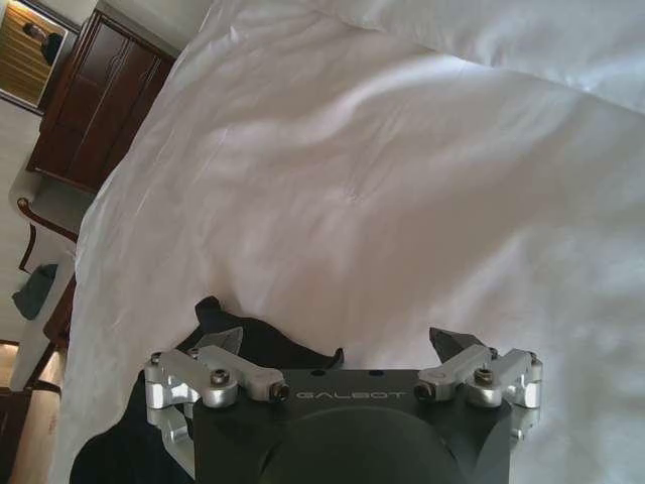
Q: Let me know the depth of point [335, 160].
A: Roughly 43.0 cm.
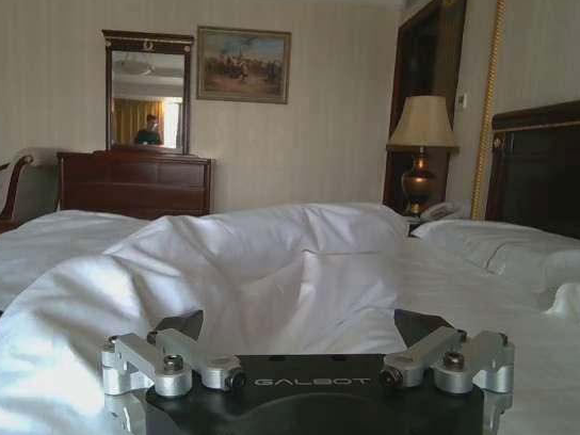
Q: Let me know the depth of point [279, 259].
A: Roughly 48.5 cm.
